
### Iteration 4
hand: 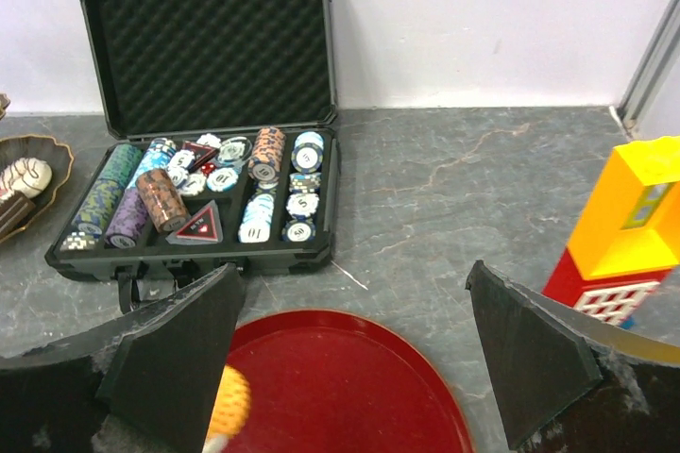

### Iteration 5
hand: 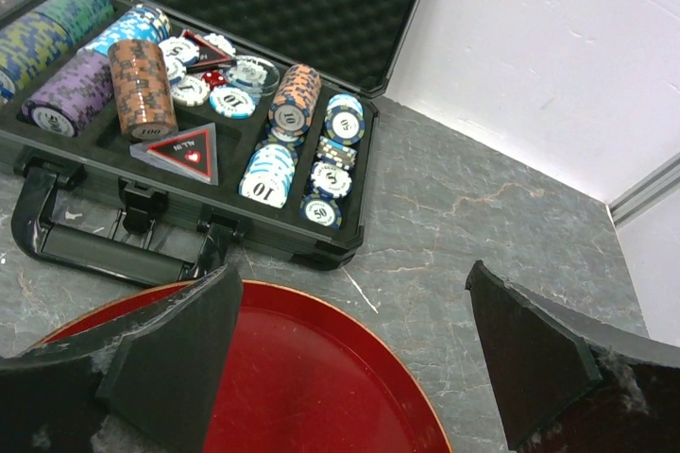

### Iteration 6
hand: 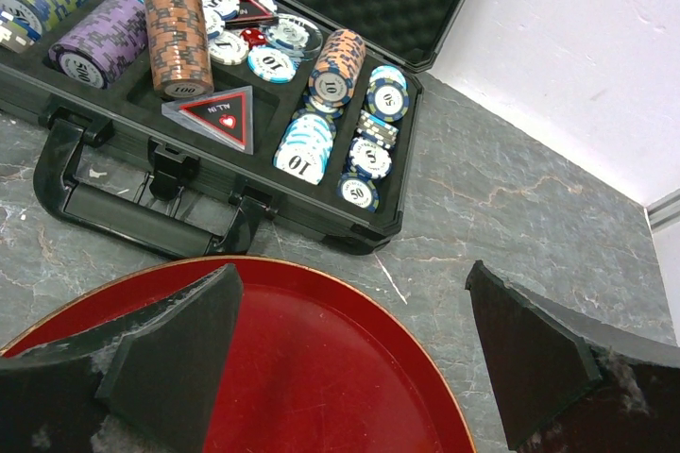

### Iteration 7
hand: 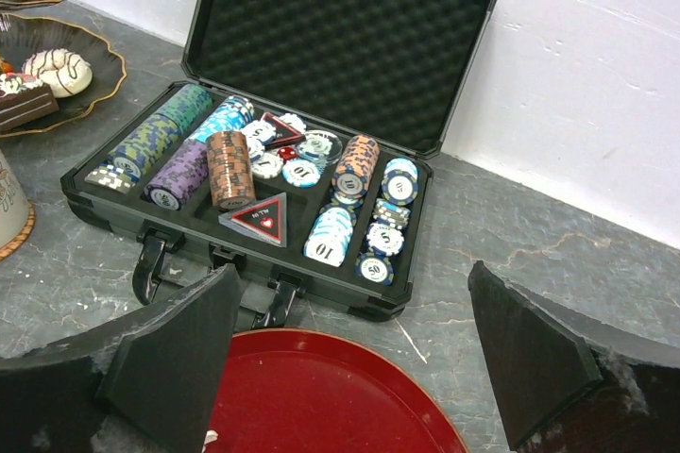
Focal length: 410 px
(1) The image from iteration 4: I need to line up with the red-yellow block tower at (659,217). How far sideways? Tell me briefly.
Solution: Close to 20.6 cm to the right.
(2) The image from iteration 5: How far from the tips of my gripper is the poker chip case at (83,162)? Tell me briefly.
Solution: 23.8 cm in a straight line.
